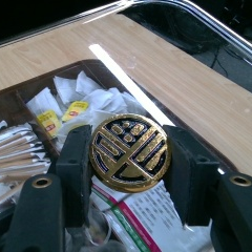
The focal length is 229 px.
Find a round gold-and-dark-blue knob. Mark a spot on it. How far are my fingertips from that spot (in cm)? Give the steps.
Where the fingertips would meet: at (124, 139), depth: about 11.2 cm
Round gold-and-dark-blue knob: at (128, 152), depth: about 7.7 cm
Ahead = object depth - fingertip depth = 7.7 - 11.2 = -3.5 cm
Right of the fingertips: about -0.1 cm
Down from the fingertips: about 0.3 cm
Straight-line distance = sqrt(ahead^2 + right^2 + down^2) = sqrt((-3.5)^2 + (-0.1)^2 + 0.3^2) = 3.5 cm
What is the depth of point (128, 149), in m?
0.078
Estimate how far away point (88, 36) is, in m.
0.476
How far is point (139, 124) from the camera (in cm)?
8.3
